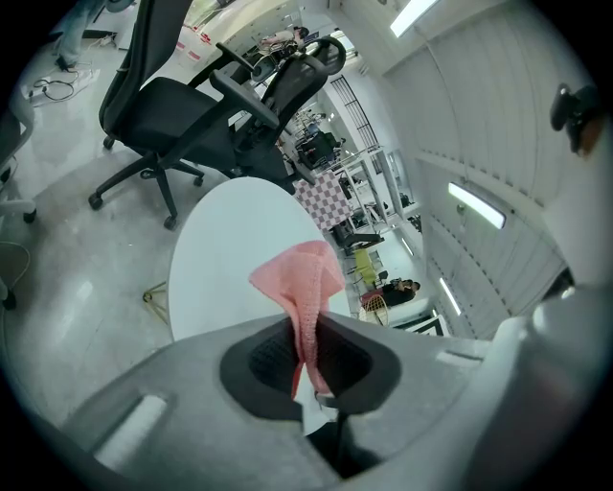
Q1. How far is the spot at (350, 241) away from the pink cloth at (305, 277)? Measure in centimeters.
A1. 208.5 centimetres

Q2. I need to know which is nearer the camera, the spot at (198, 132) or the pink cloth at (305, 277).
A2. the pink cloth at (305, 277)

Q3. how far apart the spot at (176, 244) and the spot at (288, 145)
Measure in centimeters.
A3. 337.9 centimetres

Q4. Is it the case that the spot at (288, 145) lies farther from the camera than the spot at (350, 241)? Reply YES or NO.
A4. YES

Q5. Figure out the depth difference between the spot at (265, 109) and the closer spot at (270, 241)
Measure in centimeters.
A5. 9.2 centimetres

Q6. Is the spot at (393, 183) at a shallower depth than the spot at (176, 244)? Reply YES or NO.
A6. NO

Q7. Let me check the distance from the spot at (393, 183) to the spot at (265, 109). Measure in centimeters.
A7. 320.6 centimetres

Q8. How far is the spot at (198, 132) from the spot at (270, 241)? Measure in centimeters.
A8. 41.3 centimetres

